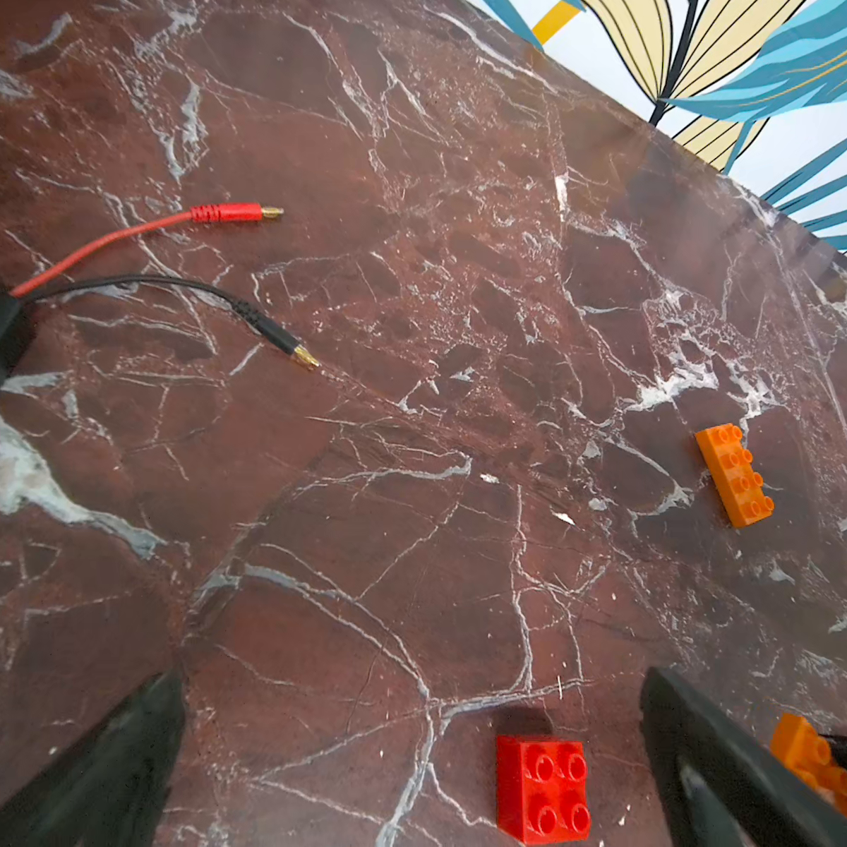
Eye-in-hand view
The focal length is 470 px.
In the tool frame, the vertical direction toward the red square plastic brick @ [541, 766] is down.
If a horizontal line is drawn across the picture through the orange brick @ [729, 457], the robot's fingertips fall below it.
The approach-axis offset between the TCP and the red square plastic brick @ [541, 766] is 5.0 centimeters.
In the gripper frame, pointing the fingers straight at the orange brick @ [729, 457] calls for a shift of 21.7 centimeters to the right and 7.6 centimeters down.
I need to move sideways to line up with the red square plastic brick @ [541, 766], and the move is 5.4 centimeters to the right.
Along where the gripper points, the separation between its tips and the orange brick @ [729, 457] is 21.4 centimeters.
